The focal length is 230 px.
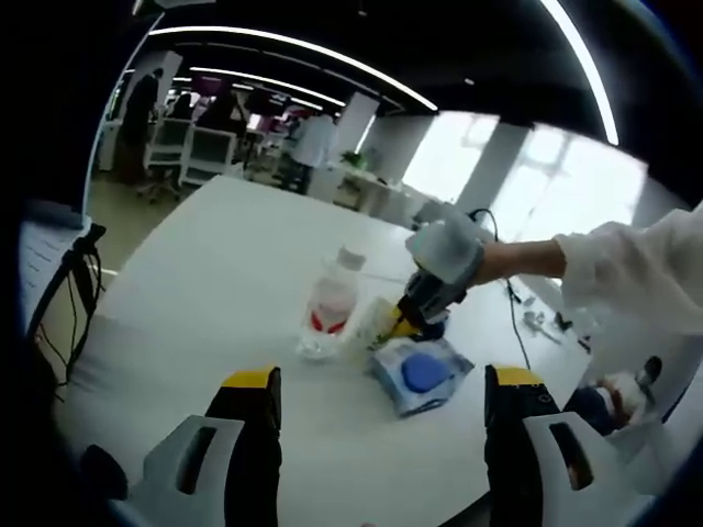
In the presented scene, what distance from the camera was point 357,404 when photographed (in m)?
0.284

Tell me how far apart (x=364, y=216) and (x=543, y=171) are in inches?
98.76

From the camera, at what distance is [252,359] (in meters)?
0.268

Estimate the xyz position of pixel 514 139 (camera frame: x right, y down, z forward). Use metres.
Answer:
(1.972, -1.836, 2.454)

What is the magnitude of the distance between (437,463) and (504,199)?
121.30 inches

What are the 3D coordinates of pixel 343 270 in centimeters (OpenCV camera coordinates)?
(-3.5, 0.0, 26.4)

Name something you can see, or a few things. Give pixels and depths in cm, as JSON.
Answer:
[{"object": "bottle", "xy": [327, 313], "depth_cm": 27.6}, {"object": "pack", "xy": [415, 373], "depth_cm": 36.5}, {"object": "cup", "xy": [381, 322], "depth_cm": 33.8}]

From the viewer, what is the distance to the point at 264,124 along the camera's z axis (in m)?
2.503

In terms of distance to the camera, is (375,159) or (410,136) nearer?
(410,136)

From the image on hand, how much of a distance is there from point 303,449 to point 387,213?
11.104 ft

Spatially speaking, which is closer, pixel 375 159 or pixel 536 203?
pixel 536 203

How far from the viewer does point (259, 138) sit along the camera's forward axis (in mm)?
2725

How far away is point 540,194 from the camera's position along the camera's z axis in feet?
7.028

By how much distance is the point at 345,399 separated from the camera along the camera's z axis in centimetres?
28.4

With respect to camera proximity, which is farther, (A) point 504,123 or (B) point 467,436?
(A) point 504,123

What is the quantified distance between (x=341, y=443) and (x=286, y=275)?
1.129ft

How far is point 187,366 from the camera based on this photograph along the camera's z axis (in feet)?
0.663

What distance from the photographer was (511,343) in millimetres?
660
